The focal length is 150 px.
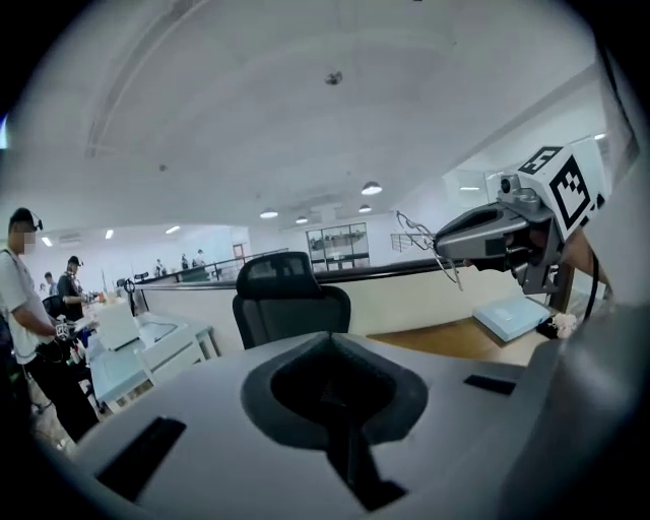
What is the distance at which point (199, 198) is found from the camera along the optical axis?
10.501ft

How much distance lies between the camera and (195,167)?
2737mm

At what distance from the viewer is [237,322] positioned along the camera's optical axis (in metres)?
0.619

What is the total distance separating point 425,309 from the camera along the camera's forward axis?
59.1 centimetres

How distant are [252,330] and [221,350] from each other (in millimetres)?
611

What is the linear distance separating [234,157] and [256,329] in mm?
4037

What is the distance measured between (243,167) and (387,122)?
11.785 feet

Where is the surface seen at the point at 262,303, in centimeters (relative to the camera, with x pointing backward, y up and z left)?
(-60.8, -19.2, 27.7)

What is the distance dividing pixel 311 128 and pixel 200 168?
289.2 centimetres

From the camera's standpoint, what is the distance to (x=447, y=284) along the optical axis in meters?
0.563

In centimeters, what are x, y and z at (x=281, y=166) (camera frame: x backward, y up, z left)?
(-370.6, 250.2, 124.5)

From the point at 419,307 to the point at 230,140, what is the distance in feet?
13.207

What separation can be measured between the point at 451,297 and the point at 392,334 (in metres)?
0.315

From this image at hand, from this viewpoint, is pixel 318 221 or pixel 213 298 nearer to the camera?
pixel 213 298

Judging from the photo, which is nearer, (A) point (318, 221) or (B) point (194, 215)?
(B) point (194, 215)

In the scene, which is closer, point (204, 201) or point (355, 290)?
point (355, 290)

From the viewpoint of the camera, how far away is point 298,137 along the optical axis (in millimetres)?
2796

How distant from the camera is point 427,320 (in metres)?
0.594

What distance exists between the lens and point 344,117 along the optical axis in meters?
2.376

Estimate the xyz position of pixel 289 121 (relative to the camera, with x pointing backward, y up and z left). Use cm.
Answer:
(-231.9, 263.0, 72.5)

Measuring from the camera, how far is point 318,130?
267.4 centimetres

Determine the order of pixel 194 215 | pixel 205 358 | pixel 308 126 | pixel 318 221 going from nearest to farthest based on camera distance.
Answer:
pixel 205 358 → pixel 308 126 → pixel 194 215 → pixel 318 221

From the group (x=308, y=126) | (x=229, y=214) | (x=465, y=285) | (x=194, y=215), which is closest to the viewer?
(x=465, y=285)
